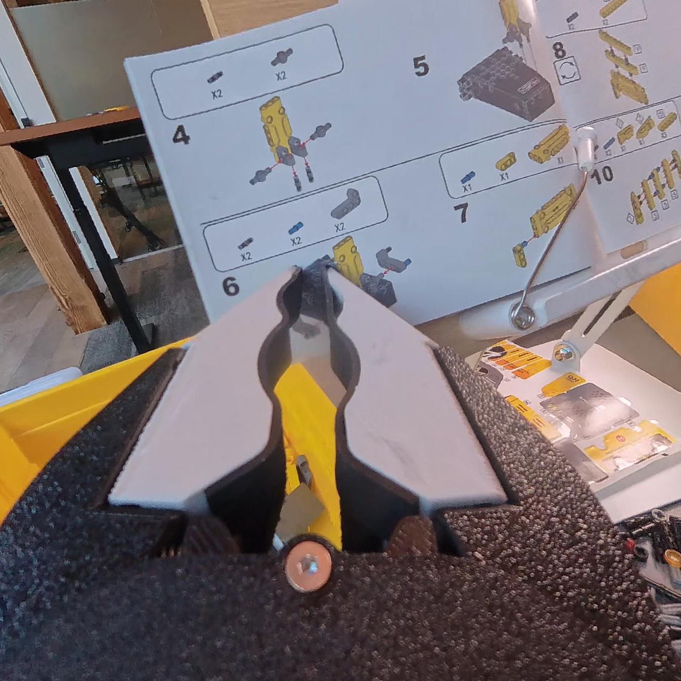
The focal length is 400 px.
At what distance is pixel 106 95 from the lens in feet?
9.30

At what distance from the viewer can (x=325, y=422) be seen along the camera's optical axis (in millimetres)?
239

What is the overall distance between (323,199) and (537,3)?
0.14 m

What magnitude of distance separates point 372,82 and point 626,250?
0.465ft

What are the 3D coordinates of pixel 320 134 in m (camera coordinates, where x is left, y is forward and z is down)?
(0.009, 0.147, -0.080)

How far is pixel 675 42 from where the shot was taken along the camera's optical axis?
207 millimetres

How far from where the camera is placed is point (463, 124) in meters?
0.16

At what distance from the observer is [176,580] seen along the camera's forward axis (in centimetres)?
5.2

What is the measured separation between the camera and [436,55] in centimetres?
15.1

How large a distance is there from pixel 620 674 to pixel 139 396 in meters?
0.08

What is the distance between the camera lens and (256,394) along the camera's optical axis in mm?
84

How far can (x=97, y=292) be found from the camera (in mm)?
2253

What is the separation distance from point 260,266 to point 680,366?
15.28 inches

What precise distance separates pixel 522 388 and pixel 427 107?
0.867 ft

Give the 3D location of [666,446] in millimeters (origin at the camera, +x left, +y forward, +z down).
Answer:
(-219, 289, 69)

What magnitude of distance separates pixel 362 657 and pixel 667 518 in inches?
11.34

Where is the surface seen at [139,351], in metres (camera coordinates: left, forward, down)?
(0.965, 1.840, 0.038)

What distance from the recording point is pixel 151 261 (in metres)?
3.27
